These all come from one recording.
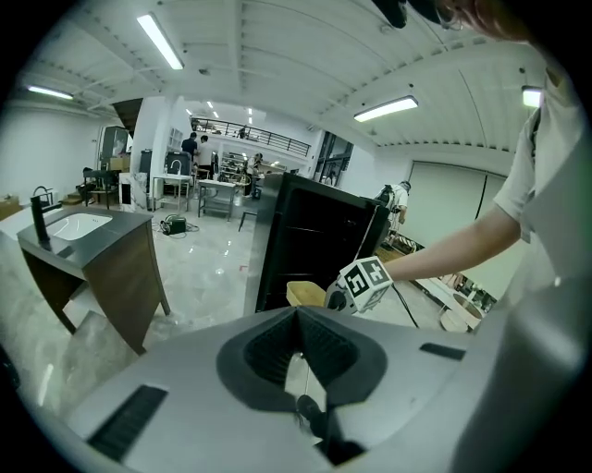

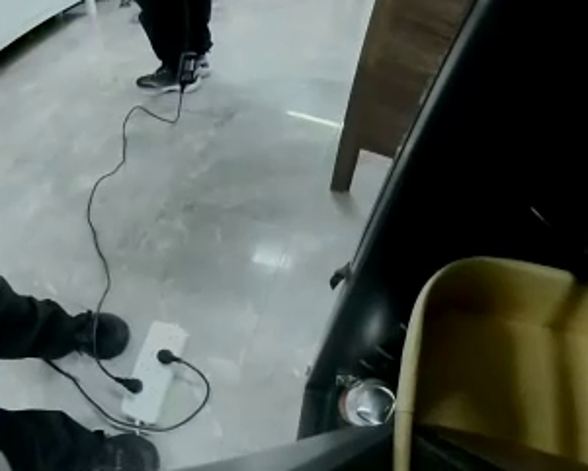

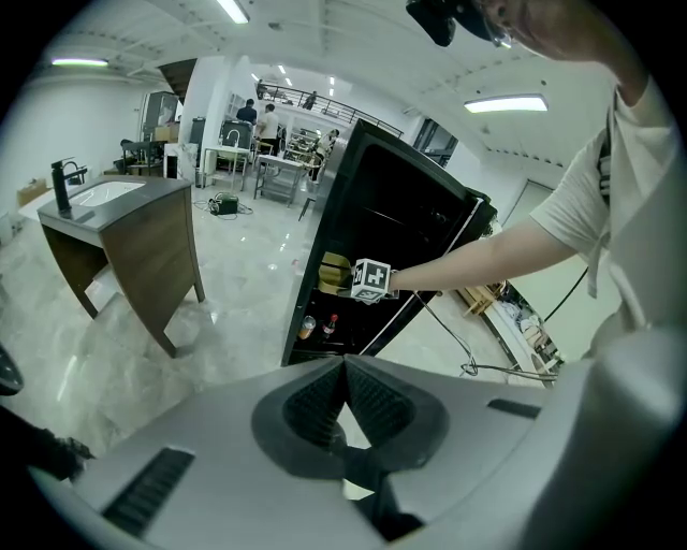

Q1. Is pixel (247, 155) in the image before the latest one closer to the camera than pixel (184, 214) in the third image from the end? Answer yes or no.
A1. Yes

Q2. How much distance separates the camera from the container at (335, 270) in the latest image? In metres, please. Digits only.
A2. 0.57

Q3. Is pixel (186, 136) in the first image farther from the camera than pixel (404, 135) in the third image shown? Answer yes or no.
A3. No

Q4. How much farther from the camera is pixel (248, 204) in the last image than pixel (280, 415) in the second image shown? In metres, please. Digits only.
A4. 1.65

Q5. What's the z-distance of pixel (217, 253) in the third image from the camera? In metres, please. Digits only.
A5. 1.30

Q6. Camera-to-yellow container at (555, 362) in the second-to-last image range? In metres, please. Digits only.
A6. 0.09

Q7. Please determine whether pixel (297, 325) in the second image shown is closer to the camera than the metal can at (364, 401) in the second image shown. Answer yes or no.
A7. No

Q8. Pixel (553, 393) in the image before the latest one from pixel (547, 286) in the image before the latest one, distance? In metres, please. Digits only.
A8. 0.06

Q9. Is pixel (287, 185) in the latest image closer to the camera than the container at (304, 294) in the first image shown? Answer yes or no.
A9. No

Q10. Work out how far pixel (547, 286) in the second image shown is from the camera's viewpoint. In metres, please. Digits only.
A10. 0.10

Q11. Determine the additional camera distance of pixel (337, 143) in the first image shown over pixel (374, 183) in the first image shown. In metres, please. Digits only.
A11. 1.35

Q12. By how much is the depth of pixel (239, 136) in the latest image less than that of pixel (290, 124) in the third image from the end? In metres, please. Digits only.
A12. 2.51

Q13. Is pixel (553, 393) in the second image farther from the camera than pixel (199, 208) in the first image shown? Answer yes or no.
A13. No

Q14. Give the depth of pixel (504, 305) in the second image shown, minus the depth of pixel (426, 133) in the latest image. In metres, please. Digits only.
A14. -3.78

